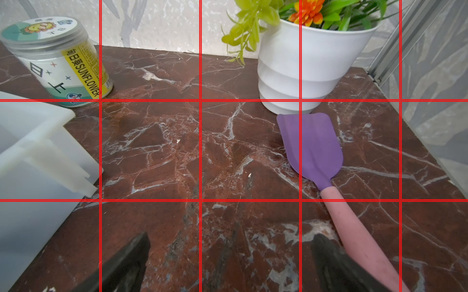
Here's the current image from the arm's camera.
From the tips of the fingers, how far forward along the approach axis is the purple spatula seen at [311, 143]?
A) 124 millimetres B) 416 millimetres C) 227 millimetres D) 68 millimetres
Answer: A
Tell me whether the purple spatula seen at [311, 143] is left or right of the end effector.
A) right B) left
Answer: A
